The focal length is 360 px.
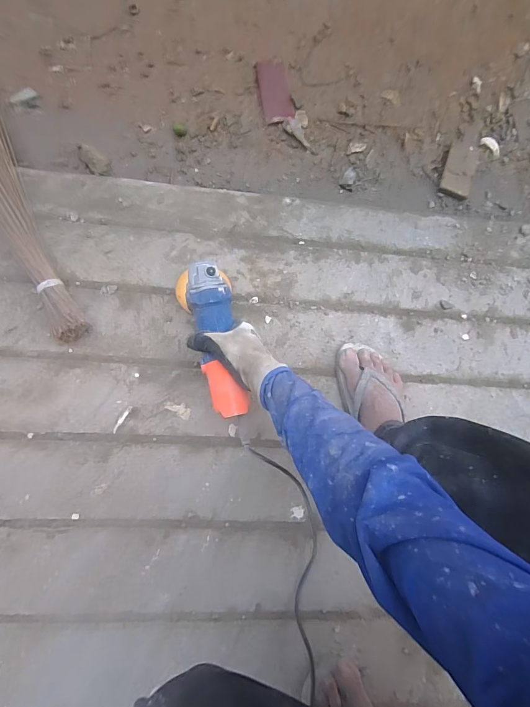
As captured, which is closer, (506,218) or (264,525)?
(264,525)

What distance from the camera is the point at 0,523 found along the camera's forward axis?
1.705ft

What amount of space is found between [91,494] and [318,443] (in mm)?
376

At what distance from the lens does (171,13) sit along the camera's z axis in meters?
0.700

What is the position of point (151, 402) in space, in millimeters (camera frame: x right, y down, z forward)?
(-186, 81, 592)

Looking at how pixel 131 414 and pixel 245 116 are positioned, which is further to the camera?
pixel 245 116

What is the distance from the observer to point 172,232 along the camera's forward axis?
0.660 metres

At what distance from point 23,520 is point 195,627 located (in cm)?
29.3

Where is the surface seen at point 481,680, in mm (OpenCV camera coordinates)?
(115, 174, 193)

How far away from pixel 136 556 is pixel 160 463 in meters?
0.133

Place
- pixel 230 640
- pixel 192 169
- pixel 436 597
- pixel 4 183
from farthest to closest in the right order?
pixel 192 169
pixel 4 183
pixel 230 640
pixel 436 597

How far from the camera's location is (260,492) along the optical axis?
58.4 centimetres

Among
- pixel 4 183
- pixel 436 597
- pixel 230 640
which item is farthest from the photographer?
pixel 4 183

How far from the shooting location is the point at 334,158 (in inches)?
29.55

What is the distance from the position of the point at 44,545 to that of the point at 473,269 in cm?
88.4

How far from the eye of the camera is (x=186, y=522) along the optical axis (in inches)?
22.02

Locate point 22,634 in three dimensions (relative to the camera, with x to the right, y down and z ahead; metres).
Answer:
(-0.330, 0.381, 0.491)

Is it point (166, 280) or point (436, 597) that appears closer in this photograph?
point (436, 597)

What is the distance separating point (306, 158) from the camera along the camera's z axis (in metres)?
0.744

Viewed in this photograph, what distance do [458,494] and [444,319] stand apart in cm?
40.5

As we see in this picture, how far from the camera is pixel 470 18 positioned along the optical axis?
0.771 m

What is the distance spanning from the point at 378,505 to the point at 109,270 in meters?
0.559

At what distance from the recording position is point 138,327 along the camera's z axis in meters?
0.617
